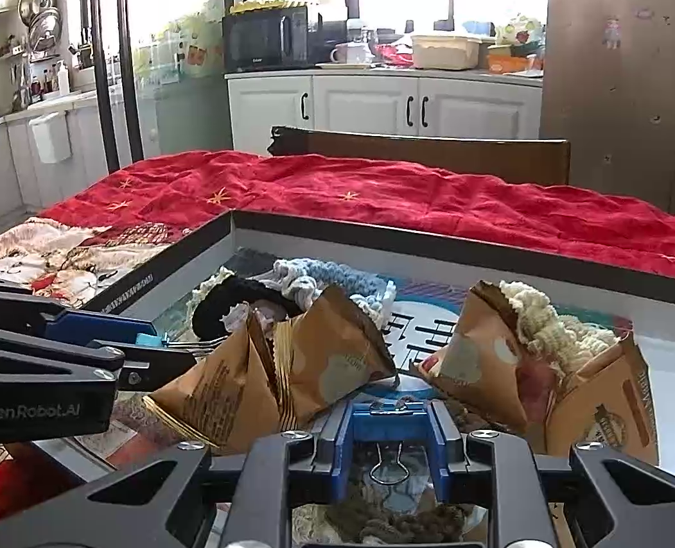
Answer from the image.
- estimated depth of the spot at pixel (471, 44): 161.3 centimetres
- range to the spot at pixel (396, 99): 166.6 centimetres
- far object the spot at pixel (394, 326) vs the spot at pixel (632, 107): the spot at pixel (632, 107)
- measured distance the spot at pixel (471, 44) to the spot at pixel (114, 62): 136.6 centimetres
